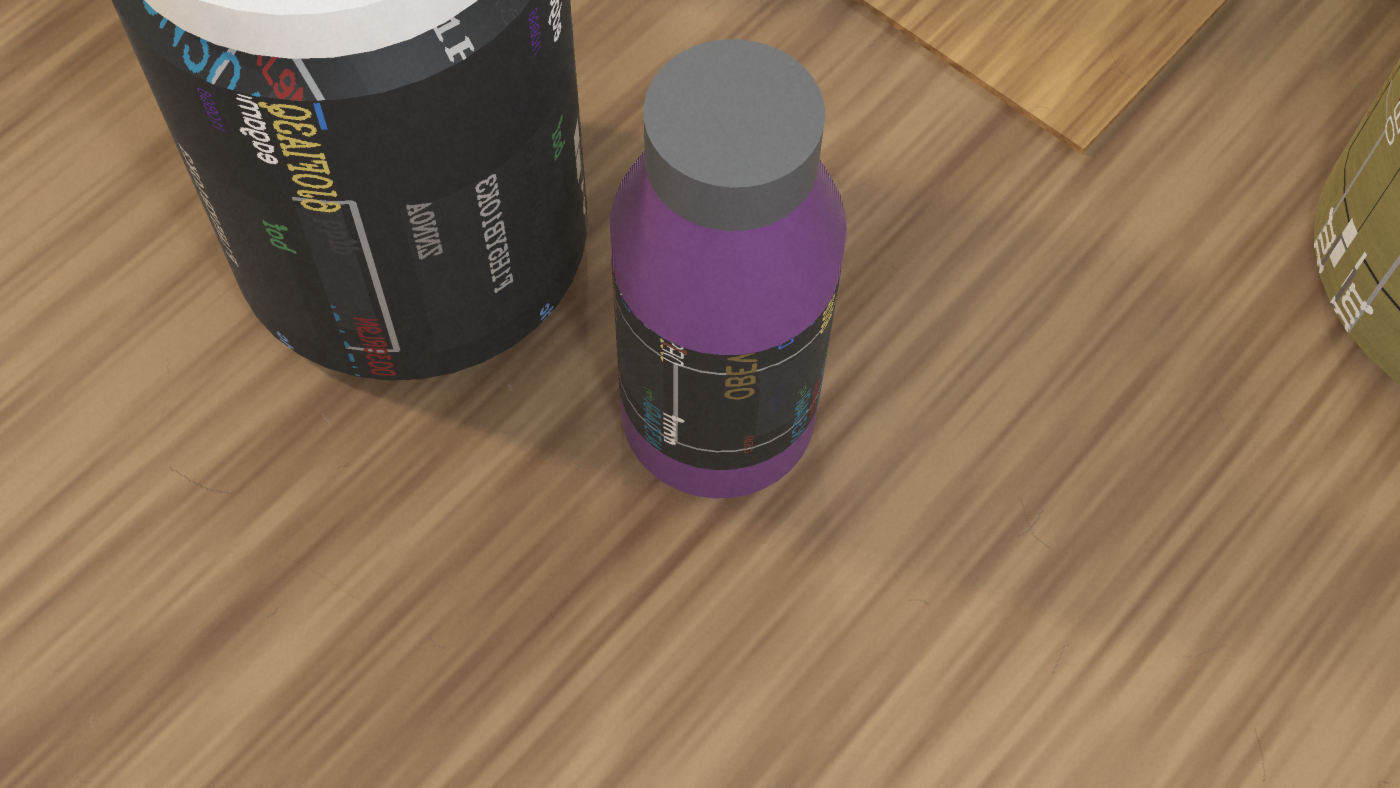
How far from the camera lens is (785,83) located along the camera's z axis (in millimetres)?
283

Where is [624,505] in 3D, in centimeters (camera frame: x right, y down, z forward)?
(-1.6, 2.4, 36.7)

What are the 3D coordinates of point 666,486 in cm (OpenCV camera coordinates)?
(-0.7, 2.0, 36.9)

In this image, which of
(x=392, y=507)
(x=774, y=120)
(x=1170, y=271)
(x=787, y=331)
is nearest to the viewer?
(x=774, y=120)

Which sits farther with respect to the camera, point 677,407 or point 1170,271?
point 1170,271

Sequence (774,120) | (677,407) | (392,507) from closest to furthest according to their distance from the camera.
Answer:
(774,120) → (677,407) → (392,507)

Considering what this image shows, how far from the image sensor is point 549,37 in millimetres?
310

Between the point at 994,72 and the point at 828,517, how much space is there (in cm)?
12.6

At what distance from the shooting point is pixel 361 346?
0.360 meters

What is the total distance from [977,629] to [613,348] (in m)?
0.102

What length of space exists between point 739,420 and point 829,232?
50 millimetres

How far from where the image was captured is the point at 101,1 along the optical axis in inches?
16.82

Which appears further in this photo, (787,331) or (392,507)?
(392,507)

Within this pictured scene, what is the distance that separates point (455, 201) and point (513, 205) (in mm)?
17

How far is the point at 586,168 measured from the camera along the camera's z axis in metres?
0.406

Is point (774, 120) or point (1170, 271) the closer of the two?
point (774, 120)

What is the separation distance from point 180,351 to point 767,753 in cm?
15.9

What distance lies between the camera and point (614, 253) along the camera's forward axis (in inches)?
12.09

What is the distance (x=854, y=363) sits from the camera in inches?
15.09

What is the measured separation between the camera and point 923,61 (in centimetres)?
42.2

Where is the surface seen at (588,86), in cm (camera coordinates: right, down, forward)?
(-2.7, -7.6, 41.7)

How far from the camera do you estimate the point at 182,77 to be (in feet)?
0.945
